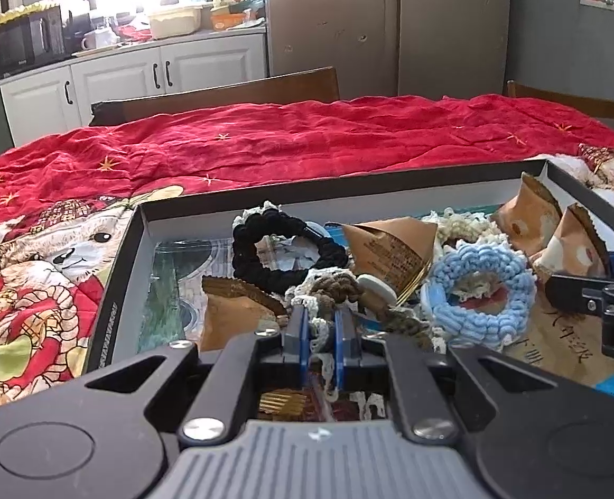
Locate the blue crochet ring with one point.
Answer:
(481, 289)

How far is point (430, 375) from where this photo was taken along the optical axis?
0.080 metres

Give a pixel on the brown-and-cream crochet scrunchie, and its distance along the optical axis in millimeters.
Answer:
[333, 289], 175 millimeters

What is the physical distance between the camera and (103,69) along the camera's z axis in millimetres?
1437

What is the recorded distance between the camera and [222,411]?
67mm

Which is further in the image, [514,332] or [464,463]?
[514,332]

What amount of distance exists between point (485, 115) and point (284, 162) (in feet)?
0.990

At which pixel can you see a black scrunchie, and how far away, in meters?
[285, 245], 0.227 meters

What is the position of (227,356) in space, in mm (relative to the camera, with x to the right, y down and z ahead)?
(-19, 25, 89)

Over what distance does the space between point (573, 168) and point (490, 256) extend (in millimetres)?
248

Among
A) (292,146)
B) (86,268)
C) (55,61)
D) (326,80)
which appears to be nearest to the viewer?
(86,268)

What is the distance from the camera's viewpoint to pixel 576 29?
92.1 centimetres

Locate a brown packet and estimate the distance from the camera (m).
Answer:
(238, 311), 0.155 m

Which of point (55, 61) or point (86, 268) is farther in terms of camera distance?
point (55, 61)

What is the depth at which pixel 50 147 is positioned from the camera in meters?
0.435

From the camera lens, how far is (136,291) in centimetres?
20.4

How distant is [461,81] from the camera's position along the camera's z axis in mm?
1303

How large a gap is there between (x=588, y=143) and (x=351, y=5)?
3.316ft

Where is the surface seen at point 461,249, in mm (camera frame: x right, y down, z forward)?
(81, 1, 196)

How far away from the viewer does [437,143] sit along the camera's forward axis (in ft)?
1.334

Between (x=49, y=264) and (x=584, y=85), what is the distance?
1.421m
